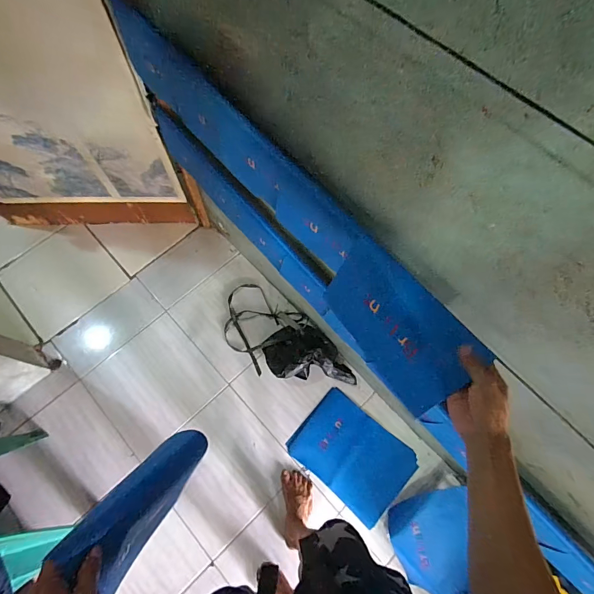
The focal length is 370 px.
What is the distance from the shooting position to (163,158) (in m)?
1.258

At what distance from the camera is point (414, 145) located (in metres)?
0.463

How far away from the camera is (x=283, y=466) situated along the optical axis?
129.8 cm

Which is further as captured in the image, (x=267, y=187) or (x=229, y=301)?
(x=229, y=301)

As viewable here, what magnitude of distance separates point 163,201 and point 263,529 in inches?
49.60

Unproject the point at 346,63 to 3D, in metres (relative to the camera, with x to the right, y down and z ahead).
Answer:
(0.061, -0.288, 0.454)

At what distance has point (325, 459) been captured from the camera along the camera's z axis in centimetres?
132.6

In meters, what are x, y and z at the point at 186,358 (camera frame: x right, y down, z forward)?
(-0.431, 0.239, 1.440)

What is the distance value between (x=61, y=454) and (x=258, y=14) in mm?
1436

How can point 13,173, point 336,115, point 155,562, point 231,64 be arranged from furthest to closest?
point 13,173 > point 155,562 > point 231,64 > point 336,115

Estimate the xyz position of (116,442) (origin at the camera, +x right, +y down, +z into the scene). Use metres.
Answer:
(-0.634, 0.513, 1.297)

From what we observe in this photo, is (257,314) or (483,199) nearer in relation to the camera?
(483,199)

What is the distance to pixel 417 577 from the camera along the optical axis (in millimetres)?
1138

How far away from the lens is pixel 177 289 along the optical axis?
1.517 m

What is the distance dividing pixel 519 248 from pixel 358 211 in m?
0.280

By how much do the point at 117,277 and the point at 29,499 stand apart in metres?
0.824

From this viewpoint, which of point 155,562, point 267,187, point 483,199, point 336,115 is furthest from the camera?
point 155,562

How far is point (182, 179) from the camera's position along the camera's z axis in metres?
1.362

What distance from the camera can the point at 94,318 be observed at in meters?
1.464

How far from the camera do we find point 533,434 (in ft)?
2.303

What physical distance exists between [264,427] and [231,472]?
0.607 ft

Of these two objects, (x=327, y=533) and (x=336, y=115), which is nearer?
(x=336, y=115)

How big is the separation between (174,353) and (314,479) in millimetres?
702
